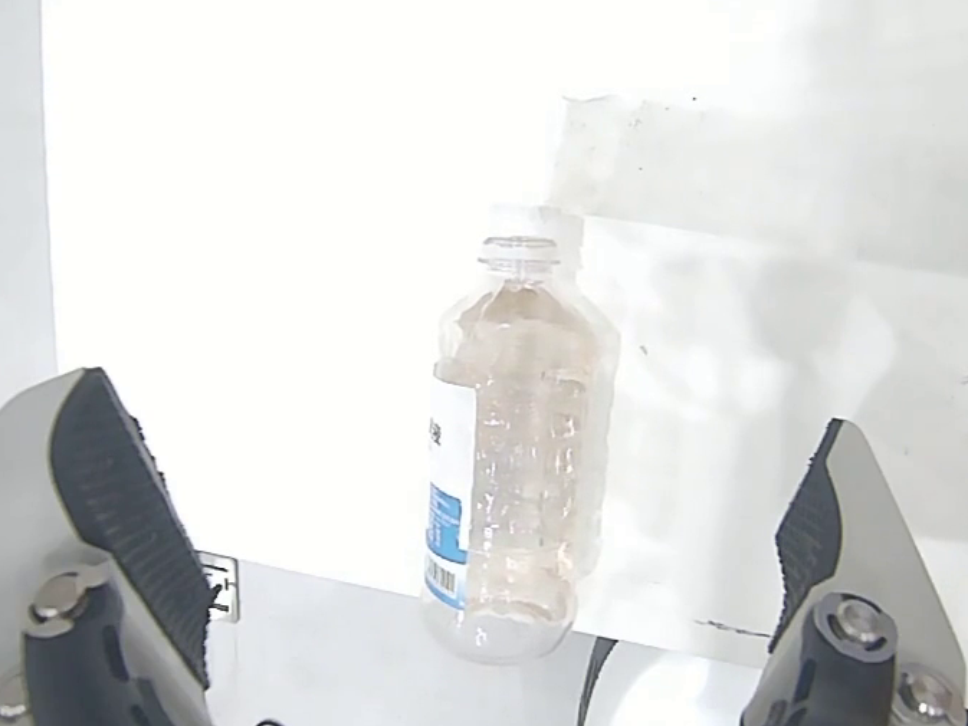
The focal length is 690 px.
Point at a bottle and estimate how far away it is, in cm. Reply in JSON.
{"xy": [521, 352], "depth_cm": 22.6}
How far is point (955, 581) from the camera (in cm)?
28.2
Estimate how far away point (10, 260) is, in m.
1.038
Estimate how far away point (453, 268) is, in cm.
30.1
